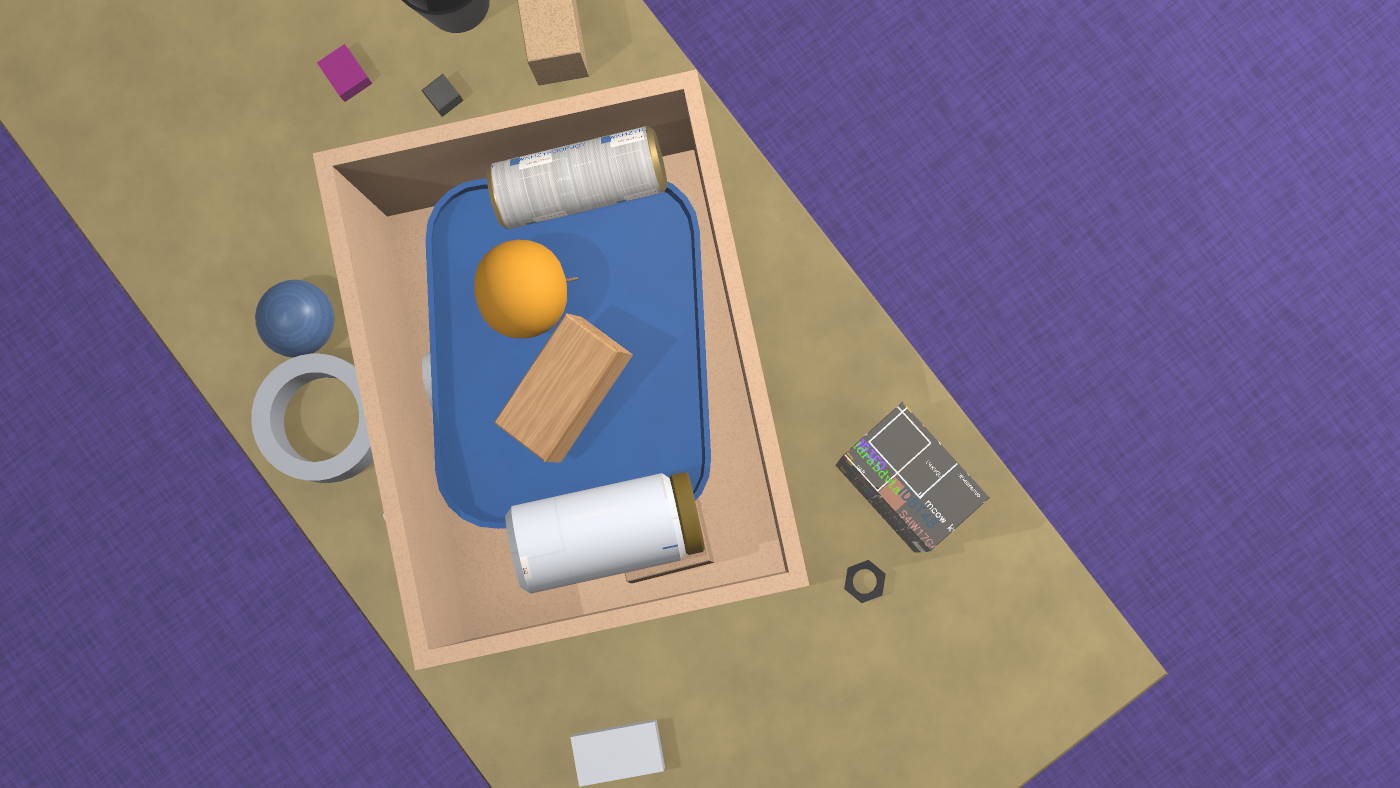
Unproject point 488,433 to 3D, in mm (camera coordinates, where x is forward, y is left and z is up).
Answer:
(1546, 169, -32)

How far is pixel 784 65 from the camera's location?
7.926 ft

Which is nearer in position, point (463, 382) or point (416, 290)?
point (463, 382)

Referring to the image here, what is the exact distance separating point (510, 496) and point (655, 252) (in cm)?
23.0

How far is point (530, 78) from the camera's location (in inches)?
66.87

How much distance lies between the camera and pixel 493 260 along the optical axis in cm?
149.0

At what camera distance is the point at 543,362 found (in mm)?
1504

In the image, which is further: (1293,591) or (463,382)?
(1293,591)

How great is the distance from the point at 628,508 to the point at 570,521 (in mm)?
45

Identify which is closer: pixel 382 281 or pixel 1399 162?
pixel 382 281

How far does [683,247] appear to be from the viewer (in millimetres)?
1574

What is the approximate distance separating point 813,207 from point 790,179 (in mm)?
45

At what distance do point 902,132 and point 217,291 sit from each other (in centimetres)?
100.9

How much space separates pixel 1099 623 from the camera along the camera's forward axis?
1641 millimetres

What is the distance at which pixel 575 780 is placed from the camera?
1644mm

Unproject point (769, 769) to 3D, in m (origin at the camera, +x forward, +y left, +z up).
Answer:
(1.640, -0.059, -0.319)

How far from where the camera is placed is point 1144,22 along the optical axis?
2406 millimetres
